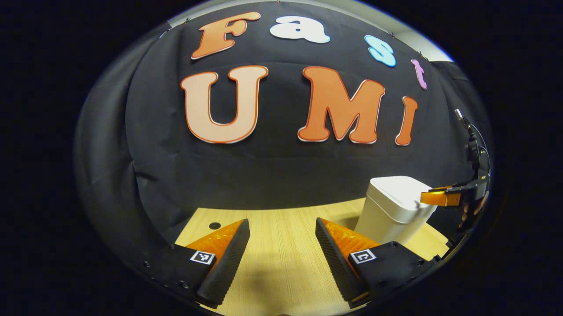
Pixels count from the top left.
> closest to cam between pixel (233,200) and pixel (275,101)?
pixel (275,101)
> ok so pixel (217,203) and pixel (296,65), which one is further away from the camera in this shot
pixel (217,203)
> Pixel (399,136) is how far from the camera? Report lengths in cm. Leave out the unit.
51.2
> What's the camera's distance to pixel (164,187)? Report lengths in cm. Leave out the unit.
45.2
